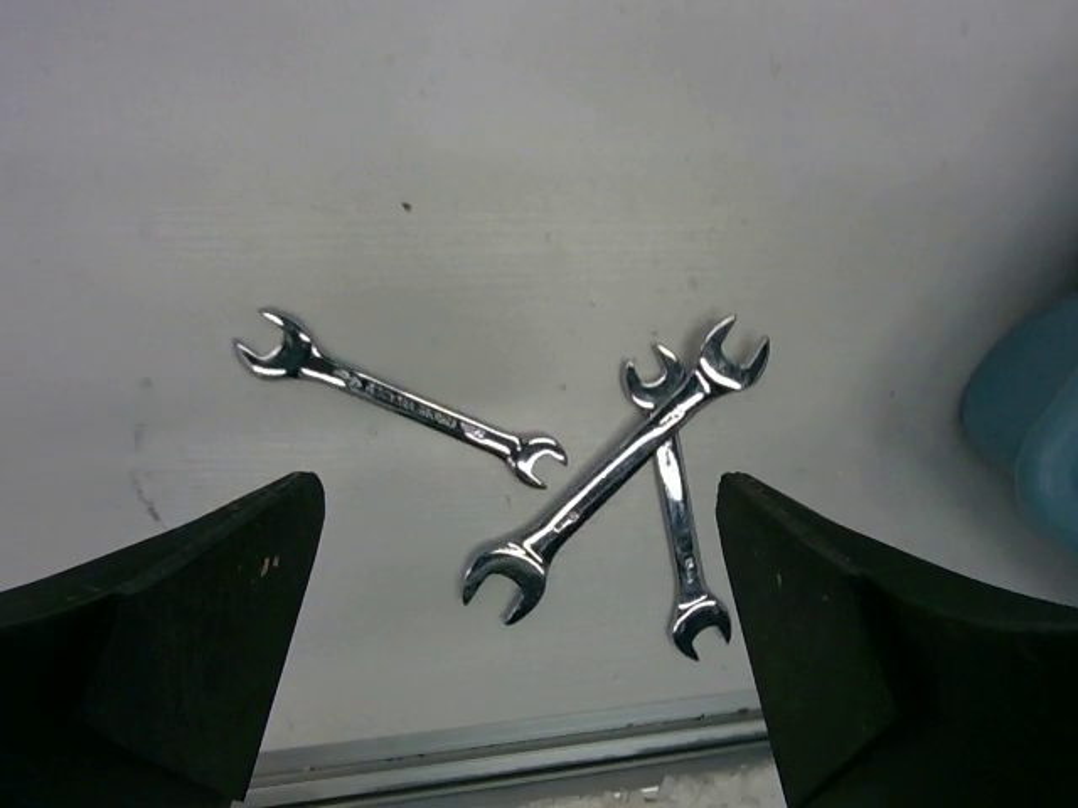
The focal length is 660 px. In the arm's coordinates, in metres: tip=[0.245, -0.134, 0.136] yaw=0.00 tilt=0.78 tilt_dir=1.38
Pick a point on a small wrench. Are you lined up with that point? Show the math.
Small wrench: at (698, 610)
Spot straight below the gripper: (471, 412)
Error right in the image ≈ 0.109 m
Error up in the image ≈ -0.102 m
Image right, in the arm's axes = (cos(yaw), sin(yaw)) = (cos(0.00), sin(0.00)) = (1.000, 0.000)
Image up, in the arm's axes = (-sin(yaw), cos(yaw)) = (0.000, 1.000)
Move = error right × image right + error up × image up = 0.109 × (1.000, 0.000) + (-0.102) × (0.000, 1.000) = (0.109, -0.102) m
Goal = tip + move = (0.245, -0.134) + (0.109, -0.102) = (0.354, -0.236) m
Distance to move = √(0.109² + (-0.102)²) = 0.149 m
Lined up (within 0.02 m)? 0.149 ≥ 0.02, so no
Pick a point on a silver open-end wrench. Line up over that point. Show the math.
Silver open-end wrench: at (297, 357)
Spot straight below the gripper: (471, 412)
Error right in the image ≈ -0.072 m
Error up in the image ≈ 0.025 m
Image right, in the arm's axes = (cos(yaw), sin(yaw)) = (cos(0.00), sin(0.00)) = (1.000, 0.000)
Image up, in the arm's axes = (-sin(yaw), cos(yaw)) = (0.000, 1.000)
Move = error right × image right + error up × image up = -0.072 × (1.000, 0.000) + 0.025 × (0.000, 1.000) = (-0.072, 0.025) m
Goal = tip + move = (0.245, -0.134) + (-0.072, 0.025) = (0.173, -0.109) m
Distance to move = √((-0.072)² + 0.025²) = 0.076 m
Lined up already (within 0.02 m)? 0.076 ≥ 0.02, so no
